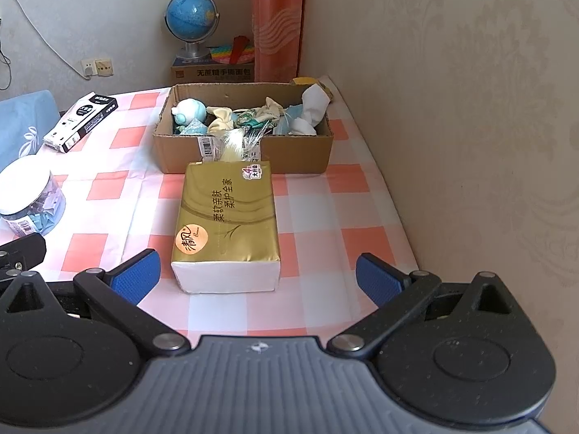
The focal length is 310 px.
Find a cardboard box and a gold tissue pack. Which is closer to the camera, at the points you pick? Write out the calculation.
Cardboard box: at (291, 154), depth ~ 38.4 cm
Gold tissue pack: at (225, 248), depth ~ 25.6 cm
Compare the depths: 25.6 < 38.4
Closer: gold tissue pack
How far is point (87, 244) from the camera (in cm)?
32.3
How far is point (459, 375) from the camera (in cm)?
3.9
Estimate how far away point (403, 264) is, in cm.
30.7
